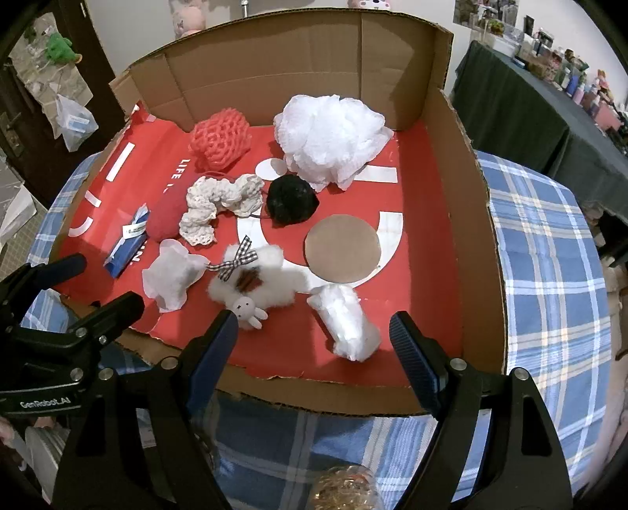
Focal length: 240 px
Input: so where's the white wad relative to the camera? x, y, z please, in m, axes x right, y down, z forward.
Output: (0.021, 0.042, 0.136)
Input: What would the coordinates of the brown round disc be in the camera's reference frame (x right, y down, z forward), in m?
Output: (0.021, 0.002, 0.172)
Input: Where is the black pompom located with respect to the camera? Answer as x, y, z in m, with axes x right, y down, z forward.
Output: (-0.014, -0.037, 0.170)
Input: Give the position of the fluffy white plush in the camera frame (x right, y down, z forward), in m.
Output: (-0.038, 0.025, 0.159)
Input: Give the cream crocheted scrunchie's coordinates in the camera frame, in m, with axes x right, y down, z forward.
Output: (-0.079, -0.040, 0.159)
